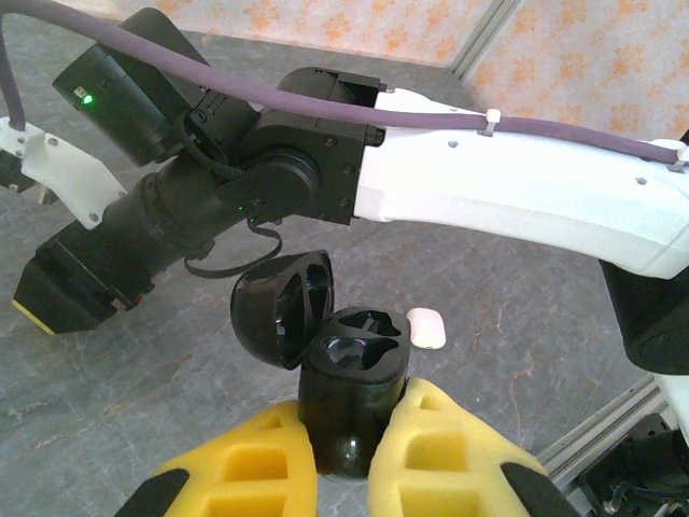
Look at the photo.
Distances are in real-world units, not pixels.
The segment joining point column 167, row 61 and point column 253, row 248 has a length of 28.7cm.
Comparing point column 253, row 248 with point column 434, row 492, the object at greater depth is point column 253, row 248.
The distance from the camera to point column 531, row 283 is 61.5cm.
